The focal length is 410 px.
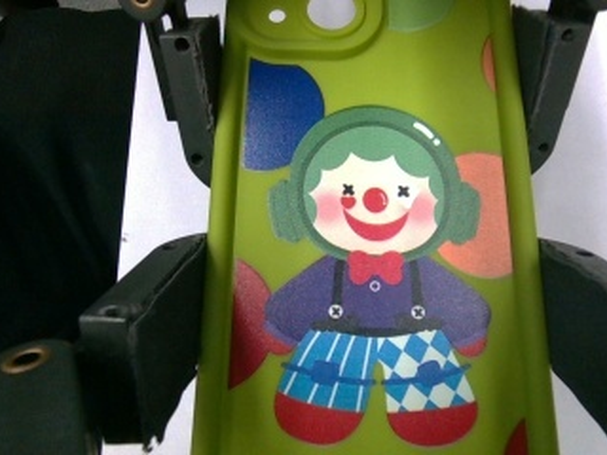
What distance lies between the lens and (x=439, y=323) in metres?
0.080

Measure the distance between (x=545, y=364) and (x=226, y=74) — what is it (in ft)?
0.293

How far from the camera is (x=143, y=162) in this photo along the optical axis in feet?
0.609

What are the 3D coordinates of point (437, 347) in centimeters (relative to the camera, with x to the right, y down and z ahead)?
(2.6, 2.4, 7.9)

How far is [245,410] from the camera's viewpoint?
7.8cm

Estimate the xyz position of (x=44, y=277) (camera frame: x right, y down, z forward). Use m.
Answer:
(-0.157, 0.031, 0.260)

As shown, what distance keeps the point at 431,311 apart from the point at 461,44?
0.202 ft

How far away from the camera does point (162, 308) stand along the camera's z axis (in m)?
0.065

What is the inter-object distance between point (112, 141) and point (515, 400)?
27.2cm

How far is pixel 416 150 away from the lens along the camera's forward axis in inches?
3.44

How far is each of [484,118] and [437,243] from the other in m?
0.031

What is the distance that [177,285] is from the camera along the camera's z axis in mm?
70

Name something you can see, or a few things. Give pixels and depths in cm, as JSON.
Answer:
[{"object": "lime-green phone case", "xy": [372, 236], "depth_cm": 8.4}]

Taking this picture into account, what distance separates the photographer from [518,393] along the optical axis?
0.252 feet

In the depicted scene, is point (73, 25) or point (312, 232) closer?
point (312, 232)

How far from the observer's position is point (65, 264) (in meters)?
0.262

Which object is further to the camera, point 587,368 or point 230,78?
point 230,78

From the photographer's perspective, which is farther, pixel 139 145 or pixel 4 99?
pixel 4 99
